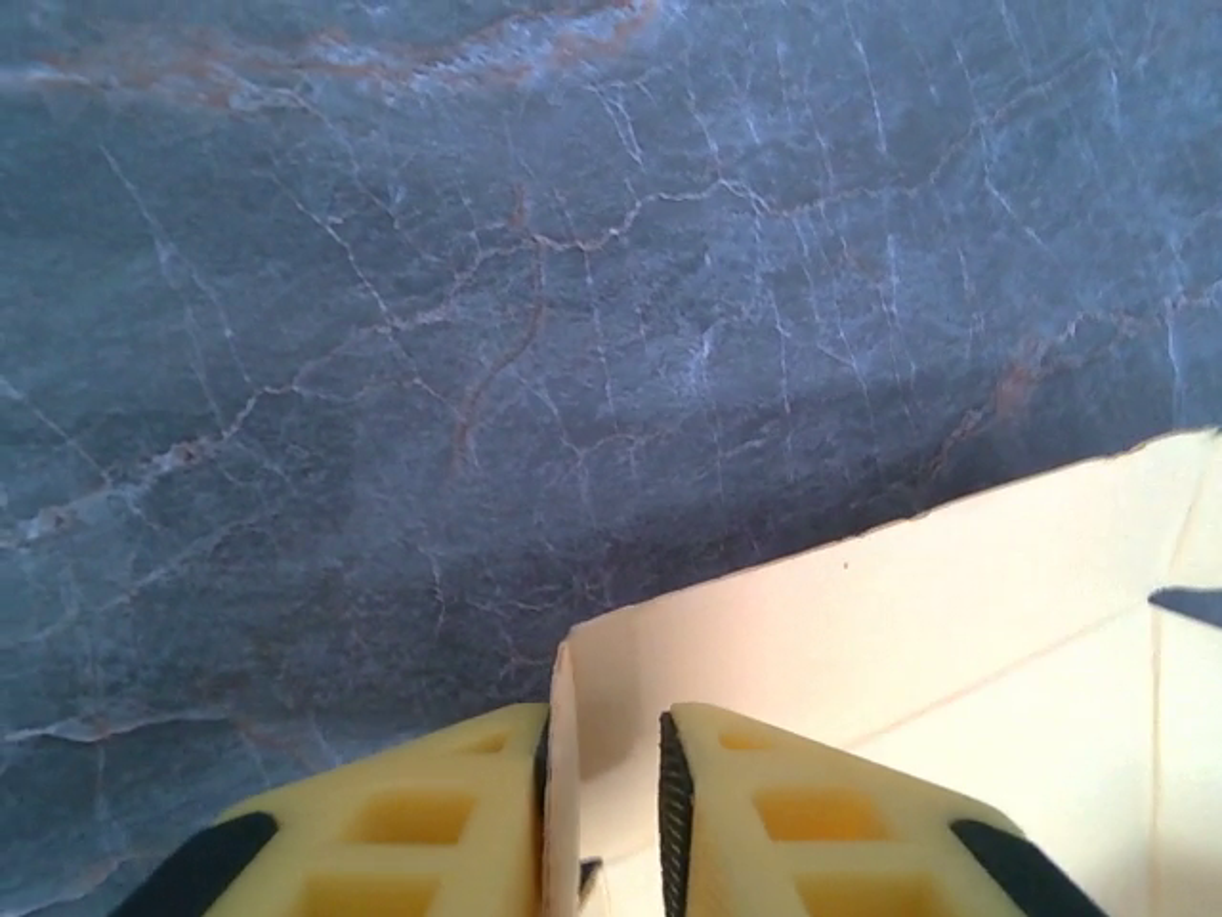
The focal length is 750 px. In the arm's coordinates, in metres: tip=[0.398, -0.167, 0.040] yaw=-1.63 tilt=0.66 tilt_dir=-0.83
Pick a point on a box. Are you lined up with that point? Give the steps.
Box: at (955, 612)
Going straight down, the gripper lands at: (531, 684)
Offset right in the image ≈ 0.083 m
Offset up in the image ≈ 0.004 m
Image right, in the arm's axes = (cos(yaw), sin(yaw)) = (cos(-1.63), sin(-1.63)) = (-0.059, -0.998)
Image up, in the arm's axes = (-sin(yaw), cos(yaw)) = (0.998, -0.059)
Move = offset right * image right + offset up * image up = 0.083 * (-0.059, -0.998) + 0.004 * (0.998, -0.059) = (-0.001, -0.083) m
New position = tip + move = (0.398, -0.167) + (-0.001, -0.083) = (0.397, -0.250) m
Length of the move = sqrt((-0.001)^2 + (-0.083)^2) = 0.083 m
Lined up (within 0.02 m)? 0.083 >= 0.02, so no
